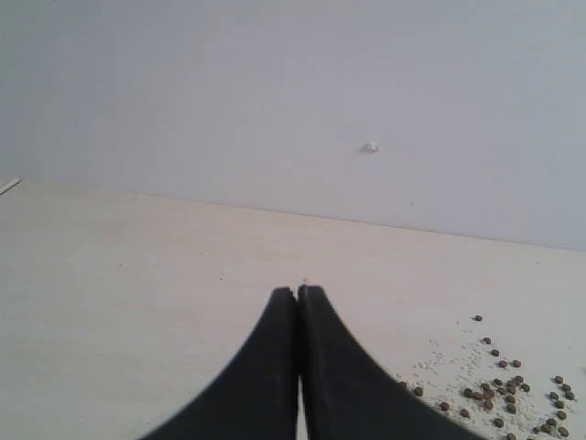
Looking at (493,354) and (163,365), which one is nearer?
(163,365)

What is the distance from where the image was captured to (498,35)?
0.593 meters

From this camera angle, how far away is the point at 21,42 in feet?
2.008

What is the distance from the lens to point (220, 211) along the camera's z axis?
0.700 metres

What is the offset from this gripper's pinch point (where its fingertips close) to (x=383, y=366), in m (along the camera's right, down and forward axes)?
(0.087, 0.129, 0.319)

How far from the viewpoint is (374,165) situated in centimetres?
68.4

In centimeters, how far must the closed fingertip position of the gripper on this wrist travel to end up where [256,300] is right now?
39.8

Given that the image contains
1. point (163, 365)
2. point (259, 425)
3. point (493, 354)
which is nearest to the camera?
point (259, 425)

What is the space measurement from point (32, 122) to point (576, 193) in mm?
821

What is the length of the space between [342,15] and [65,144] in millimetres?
443

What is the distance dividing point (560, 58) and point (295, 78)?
0.354 metres

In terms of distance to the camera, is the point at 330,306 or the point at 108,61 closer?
the point at 330,306

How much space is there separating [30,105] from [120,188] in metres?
0.168

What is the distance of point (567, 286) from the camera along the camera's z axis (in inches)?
25.02

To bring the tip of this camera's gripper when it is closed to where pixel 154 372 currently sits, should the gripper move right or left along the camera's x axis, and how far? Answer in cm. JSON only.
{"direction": "left", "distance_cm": 12.1}

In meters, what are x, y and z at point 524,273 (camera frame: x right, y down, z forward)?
(0.334, 0.106, 0.652)

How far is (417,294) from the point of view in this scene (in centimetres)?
56.3

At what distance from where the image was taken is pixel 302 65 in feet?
2.025

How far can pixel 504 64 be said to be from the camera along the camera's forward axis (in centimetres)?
61.1

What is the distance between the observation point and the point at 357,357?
0.266 feet

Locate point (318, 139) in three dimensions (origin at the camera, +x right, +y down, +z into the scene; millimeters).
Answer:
(40, -89, 667)

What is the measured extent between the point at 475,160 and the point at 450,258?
14.9 centimetres

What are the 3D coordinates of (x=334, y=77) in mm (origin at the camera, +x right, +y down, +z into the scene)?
(60, -169, 624)

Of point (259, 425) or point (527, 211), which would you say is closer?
point (259, 425)

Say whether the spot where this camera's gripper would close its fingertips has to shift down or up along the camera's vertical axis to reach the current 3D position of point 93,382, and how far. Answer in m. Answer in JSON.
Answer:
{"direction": "down", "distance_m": 0.119}

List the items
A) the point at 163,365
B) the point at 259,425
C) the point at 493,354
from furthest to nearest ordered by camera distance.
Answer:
the point at 493,354
the point at 163,365
the point at 259,425

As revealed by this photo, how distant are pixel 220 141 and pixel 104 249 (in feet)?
0.734
